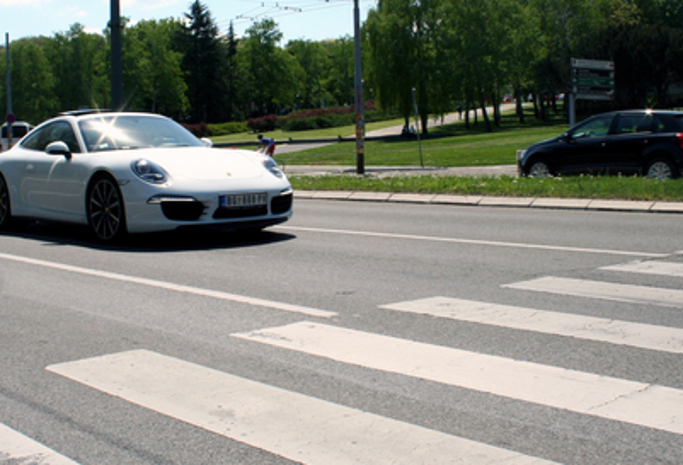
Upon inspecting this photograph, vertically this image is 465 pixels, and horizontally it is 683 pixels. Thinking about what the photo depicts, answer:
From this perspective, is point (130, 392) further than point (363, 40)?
No

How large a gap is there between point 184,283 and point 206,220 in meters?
2.23

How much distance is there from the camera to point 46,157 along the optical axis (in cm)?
1094

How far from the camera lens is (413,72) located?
61280 mm

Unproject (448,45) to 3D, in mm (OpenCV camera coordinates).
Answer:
(7700, -13475, 62816)

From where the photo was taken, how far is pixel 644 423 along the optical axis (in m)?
3.70

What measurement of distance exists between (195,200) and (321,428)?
595 centimetres

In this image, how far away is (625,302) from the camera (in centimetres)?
614

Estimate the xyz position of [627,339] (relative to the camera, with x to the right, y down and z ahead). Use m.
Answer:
(1.62, 0.60, 5.09)

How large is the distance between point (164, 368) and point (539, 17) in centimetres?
7545

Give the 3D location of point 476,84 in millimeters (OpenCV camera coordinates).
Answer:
(9907, -10946, 64712)

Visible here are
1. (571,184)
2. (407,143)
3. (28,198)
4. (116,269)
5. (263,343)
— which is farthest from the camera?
(407,143)

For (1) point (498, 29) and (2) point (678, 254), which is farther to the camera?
(1) point (498, 29)

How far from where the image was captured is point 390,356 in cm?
479

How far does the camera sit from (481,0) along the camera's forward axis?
65.2 m

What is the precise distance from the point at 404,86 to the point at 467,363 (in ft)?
190

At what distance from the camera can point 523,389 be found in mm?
4183

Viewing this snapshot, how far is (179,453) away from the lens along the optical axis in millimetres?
3423

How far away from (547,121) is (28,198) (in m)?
70.3

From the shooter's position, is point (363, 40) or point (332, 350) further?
point (363, 40)

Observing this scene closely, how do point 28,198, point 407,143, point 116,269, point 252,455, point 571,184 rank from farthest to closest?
point 407,143 → point 571,184 → point 28,198 → point 116,269 → point 252,455

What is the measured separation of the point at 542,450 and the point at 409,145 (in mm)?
51893

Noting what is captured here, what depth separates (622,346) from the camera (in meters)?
4.94
